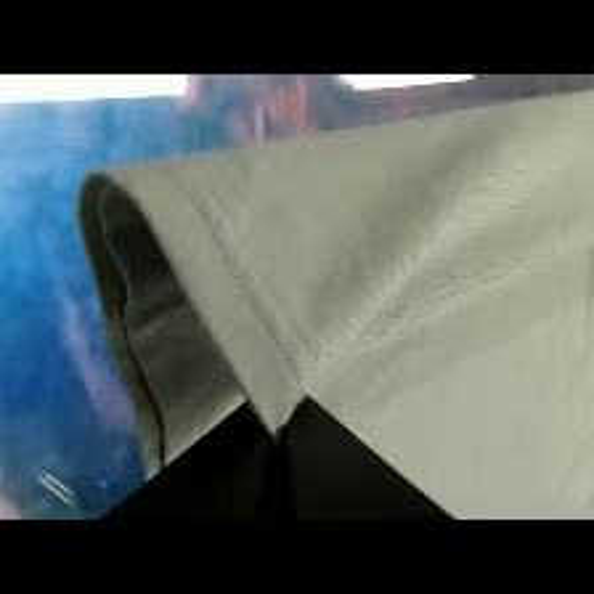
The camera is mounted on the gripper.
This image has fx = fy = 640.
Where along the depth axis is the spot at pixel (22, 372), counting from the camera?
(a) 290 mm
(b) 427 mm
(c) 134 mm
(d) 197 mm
d

